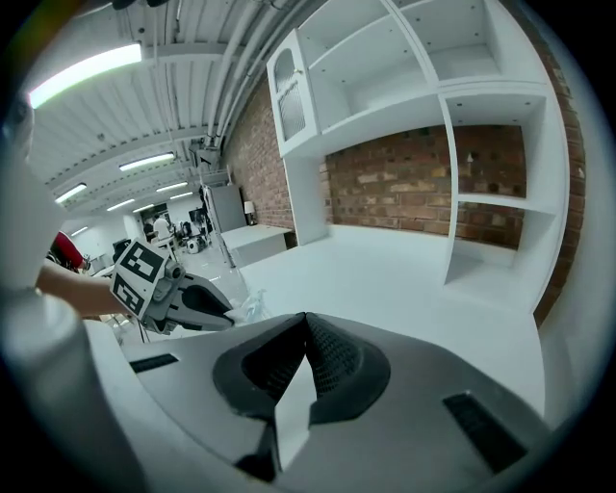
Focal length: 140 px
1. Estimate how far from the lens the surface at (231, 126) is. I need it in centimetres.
About 200.9 centimetres
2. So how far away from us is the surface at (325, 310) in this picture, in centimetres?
About 37.7 centimetres
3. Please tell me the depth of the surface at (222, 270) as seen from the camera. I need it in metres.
About 2.604 metres
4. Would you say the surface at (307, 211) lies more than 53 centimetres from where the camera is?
Yes
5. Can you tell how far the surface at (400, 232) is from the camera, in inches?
About 24.3 inches
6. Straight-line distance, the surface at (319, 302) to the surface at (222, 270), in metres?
About 2.805 metres
